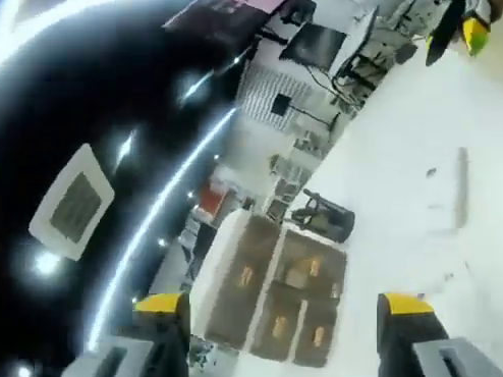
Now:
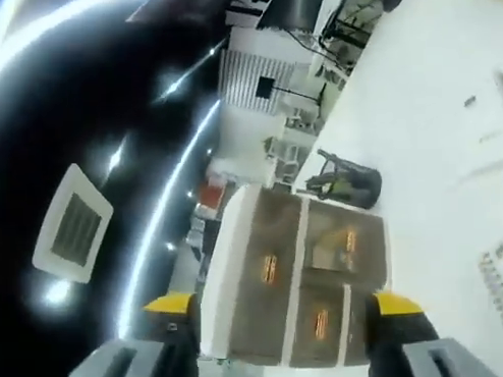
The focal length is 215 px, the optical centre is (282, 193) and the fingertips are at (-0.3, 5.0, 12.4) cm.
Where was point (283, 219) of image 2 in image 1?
[266, 242]
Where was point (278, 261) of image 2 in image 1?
[255, 274]
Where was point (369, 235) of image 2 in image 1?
[331, 266]
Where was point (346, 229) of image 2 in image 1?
[313, 258]
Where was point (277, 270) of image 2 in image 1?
[251, 282]
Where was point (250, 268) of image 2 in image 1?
[232, 277]
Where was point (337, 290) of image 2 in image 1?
[296, 304]
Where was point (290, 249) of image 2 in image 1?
[264, 268]
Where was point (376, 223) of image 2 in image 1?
[340, 257]
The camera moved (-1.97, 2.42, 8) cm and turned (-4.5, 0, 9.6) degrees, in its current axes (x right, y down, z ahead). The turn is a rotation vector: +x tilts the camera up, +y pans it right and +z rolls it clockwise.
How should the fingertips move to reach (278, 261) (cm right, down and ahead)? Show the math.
Match in image 1: (255, 274)
Lens distortion: too large to triangulate
Depth by eye ≈ 24.7 cm
Right of the camera ≈ -0.5 cm
Down from the camera ≈ 8.0 cm
From the fingertips = (right, down, depth) − fingertips = (-0.5, 8.0, 24.7) − (-0.3, 5.0, 12.4) = (-0.2, 3.0, 12.3) cm
Is that point where the fingertips would close? no
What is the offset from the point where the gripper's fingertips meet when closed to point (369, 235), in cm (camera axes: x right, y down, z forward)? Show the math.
Match in image 1: (331, 266)
Lens distortion: too large to triangulate
Depth by eye ≈ 30.6 cm
Right of the camera ≈ 13.2 cm
Down from the camera ≈ 6.5 cm
From the fingertips = (right, down, depth) − fingertips = (13.2, 6.5, 30.6) − (-0.3, 5.0, 12.4) = (13.5, 1.5, 18.2) cm
Is that point where the fingertips would close? no
